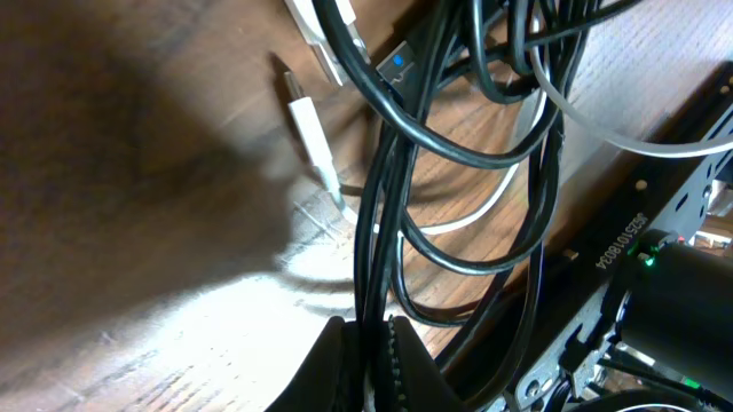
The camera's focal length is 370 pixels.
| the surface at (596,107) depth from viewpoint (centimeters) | 18.4 |
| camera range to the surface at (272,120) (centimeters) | 9.4 |
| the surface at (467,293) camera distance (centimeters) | 17.1 |
